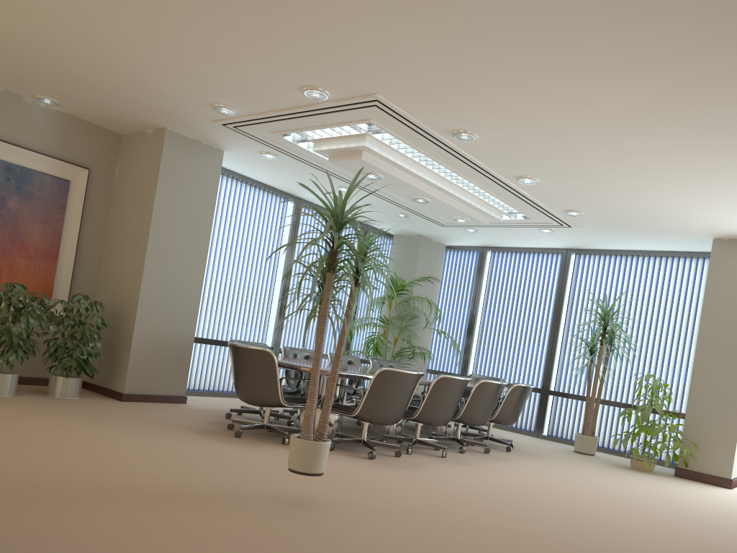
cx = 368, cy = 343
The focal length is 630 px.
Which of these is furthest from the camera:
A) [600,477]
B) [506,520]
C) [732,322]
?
[732,322]

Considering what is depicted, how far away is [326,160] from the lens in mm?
7251

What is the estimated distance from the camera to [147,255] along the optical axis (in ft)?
22.8

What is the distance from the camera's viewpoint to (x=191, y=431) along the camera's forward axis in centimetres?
576

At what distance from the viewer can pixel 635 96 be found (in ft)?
14.6

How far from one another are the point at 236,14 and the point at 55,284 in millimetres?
4230

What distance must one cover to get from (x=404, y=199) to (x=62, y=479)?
6034mm

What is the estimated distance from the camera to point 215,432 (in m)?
5.92

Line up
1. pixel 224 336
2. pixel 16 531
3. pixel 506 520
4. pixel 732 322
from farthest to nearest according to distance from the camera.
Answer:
pixel 224 336, pixel 732 322, pixel 506 520, pixel 16 531

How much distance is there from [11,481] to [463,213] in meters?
6.04

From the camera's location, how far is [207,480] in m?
4.08

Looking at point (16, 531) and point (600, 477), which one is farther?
point (600, 477)

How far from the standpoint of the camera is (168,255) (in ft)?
23.5

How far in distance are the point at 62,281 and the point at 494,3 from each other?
18.5 ft

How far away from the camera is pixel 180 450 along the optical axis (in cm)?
487

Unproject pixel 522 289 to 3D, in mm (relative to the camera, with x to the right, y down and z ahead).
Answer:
(2569, -906, 10609)

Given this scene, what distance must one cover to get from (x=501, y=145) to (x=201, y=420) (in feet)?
13.1

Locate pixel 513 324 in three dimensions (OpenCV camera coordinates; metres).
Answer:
(2.45, -0.33, 10.70)

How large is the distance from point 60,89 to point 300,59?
3.00 meters

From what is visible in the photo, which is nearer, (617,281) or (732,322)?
(732,322)

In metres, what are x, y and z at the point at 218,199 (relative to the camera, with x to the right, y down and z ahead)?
(-2.02, -1.94, 8.54)

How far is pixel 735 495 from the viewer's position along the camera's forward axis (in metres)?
7.20

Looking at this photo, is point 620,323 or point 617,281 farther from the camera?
point 617,281
